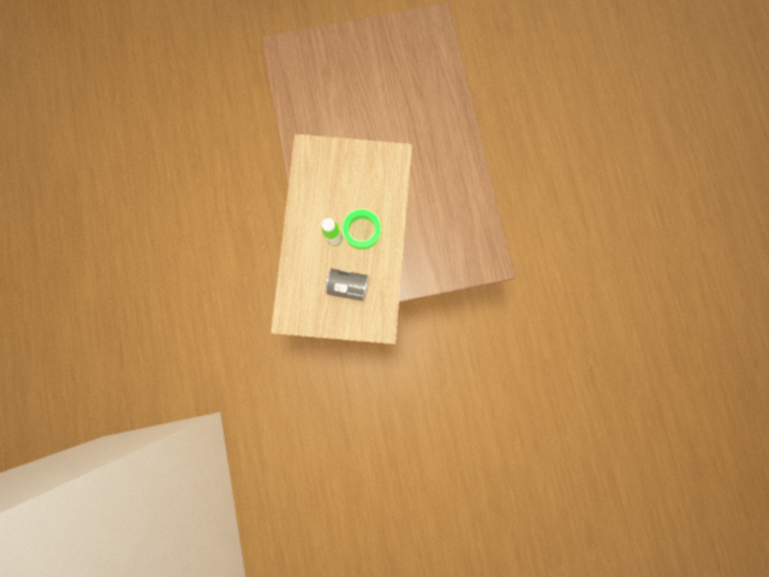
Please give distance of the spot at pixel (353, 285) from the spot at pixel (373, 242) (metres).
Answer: roughly 0.14 metres
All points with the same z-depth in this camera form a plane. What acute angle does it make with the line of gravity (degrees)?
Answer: roughly 83 deg
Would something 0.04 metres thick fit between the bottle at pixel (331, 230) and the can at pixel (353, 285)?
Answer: yes
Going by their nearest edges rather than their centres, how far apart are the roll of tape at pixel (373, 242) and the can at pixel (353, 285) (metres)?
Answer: roughly 0.07 metres
